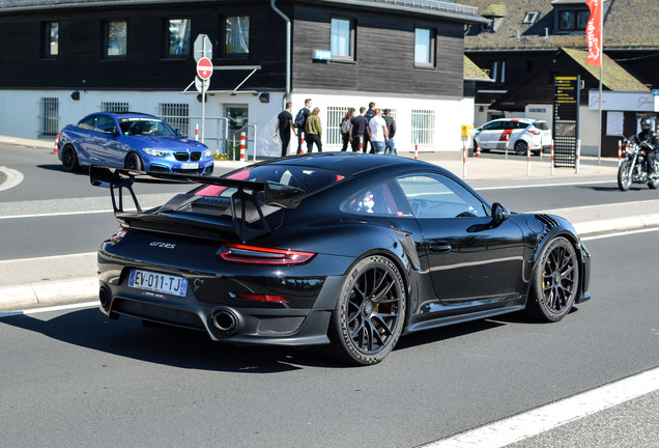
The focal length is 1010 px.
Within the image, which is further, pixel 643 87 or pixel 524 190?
pixel 643 87

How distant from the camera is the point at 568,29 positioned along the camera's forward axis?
61.1 meters

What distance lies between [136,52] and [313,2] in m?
7.68

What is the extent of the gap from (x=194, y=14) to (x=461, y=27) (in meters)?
10.8

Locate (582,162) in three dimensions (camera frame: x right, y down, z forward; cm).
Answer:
(1076, -262, 4278)

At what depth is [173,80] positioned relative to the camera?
36656mm

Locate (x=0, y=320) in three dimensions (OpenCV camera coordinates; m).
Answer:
(-2.52, 0.74, 7.73)

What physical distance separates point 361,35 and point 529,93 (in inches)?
948

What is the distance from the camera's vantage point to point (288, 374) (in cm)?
627

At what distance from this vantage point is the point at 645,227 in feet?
53.4

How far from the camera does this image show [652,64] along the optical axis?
182 feet

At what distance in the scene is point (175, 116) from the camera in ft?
120

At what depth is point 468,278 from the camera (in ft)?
23.8

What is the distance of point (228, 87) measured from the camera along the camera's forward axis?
3525 cm

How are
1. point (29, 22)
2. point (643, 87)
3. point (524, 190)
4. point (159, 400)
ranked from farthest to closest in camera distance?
point (643, 87), point (29, 22), point (524, 190), point (159, 400)

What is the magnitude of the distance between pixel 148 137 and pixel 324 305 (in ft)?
57.3

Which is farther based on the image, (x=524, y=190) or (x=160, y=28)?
(x=160, y=28)

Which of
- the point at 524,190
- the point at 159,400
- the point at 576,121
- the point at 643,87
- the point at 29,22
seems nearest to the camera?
the point at 159,400

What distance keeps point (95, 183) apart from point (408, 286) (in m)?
2.35

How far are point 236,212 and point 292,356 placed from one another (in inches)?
42.7

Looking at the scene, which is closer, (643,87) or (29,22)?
(29,22)

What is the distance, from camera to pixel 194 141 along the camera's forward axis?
23344mm

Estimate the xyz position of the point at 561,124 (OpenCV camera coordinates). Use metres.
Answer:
(7.95, -3.40, 34.56)
